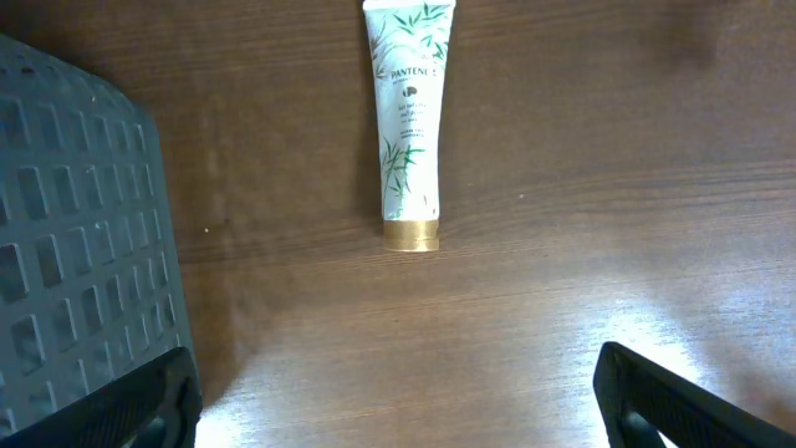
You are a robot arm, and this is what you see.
hand-frame displacement to the tube (metres; positive means left and up and forward): [-0.009, 0.075, 0.300]
the grey slatted basket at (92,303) L-R distance from jaws (metres; use signs: + is left): 0.186
the grey slatted basket distance along gripper axis (metres): 0.126
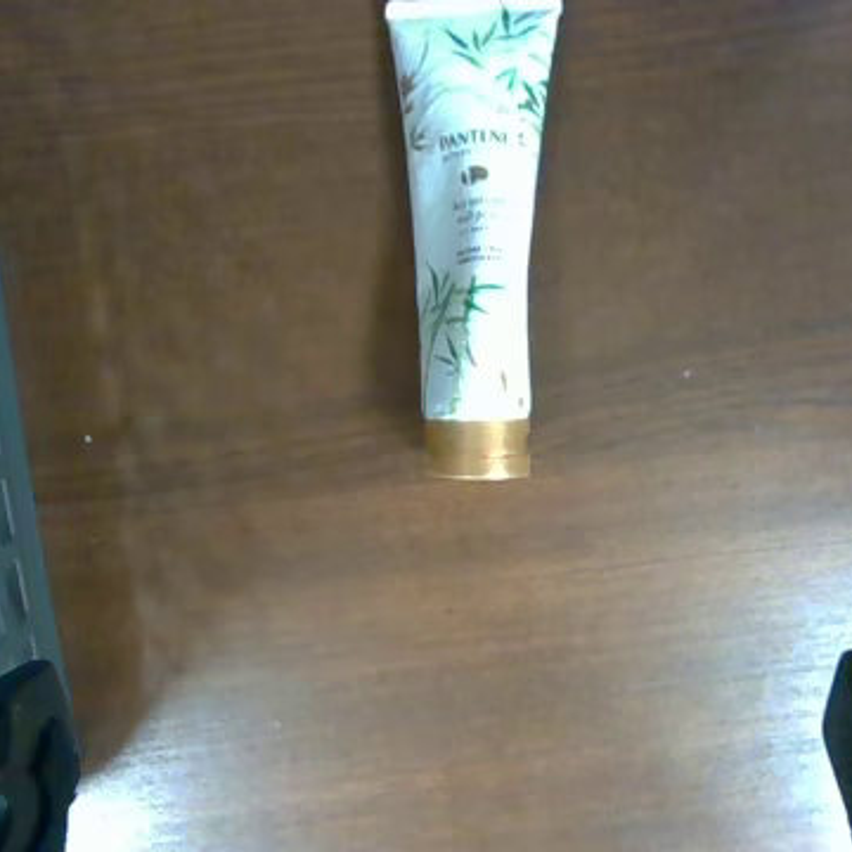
hand-frame displacement to the tube (metres; positive means left and up and forward): [-0.006, 0.076, 0.301]
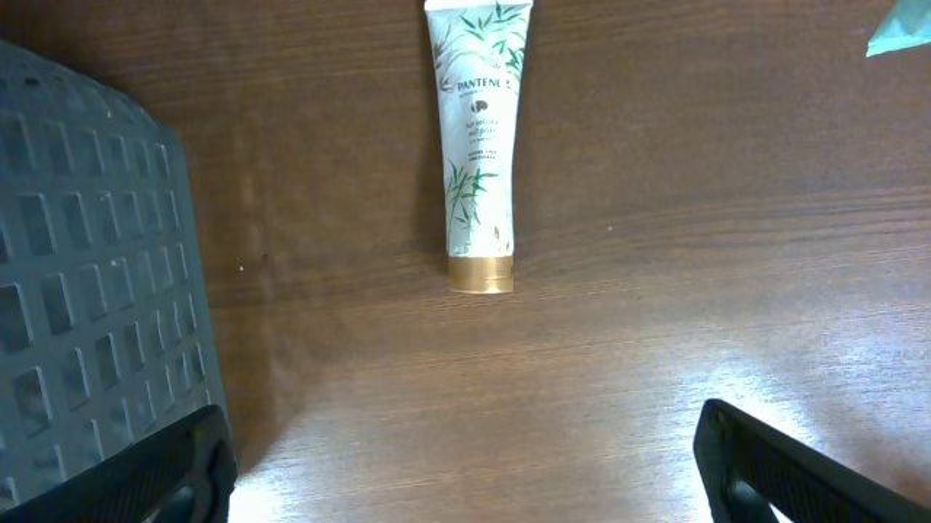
hand-frame displacement to the tube at (476,26) (metres; positive means left and up and forward): [-0.006, 0.076, 0.300]
